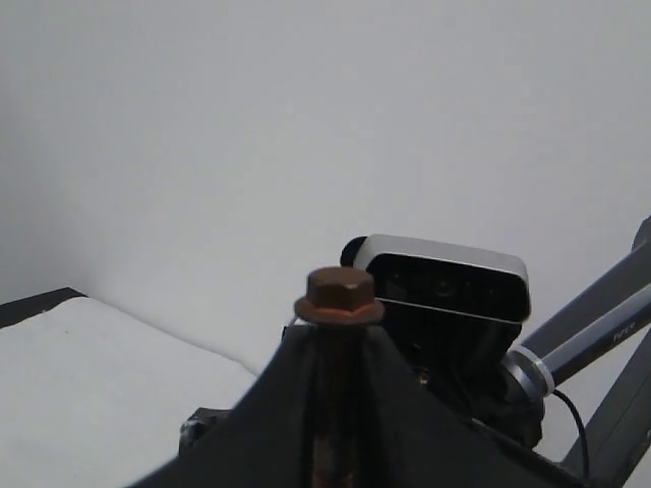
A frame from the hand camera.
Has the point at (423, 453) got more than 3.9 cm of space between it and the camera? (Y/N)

Y.

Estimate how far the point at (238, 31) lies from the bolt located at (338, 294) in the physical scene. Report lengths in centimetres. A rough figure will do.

The 3D distance between the bolt located at (338, 294) and the point at (238, 31) comes to 59 cm.

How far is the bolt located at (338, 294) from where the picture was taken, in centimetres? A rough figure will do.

The bolt located at (338, 294) lies at roughly 11 cm from the camera.

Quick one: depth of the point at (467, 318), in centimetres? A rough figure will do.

The point at (467, 318) appears at a camera distance of 22 cm.

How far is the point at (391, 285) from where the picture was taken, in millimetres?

The point at (391, 285) appears at a camera distance of 219 mm.

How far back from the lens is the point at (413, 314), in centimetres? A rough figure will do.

Relative to the camera, the point at (413, 314) sits at a depth of 22 cm.

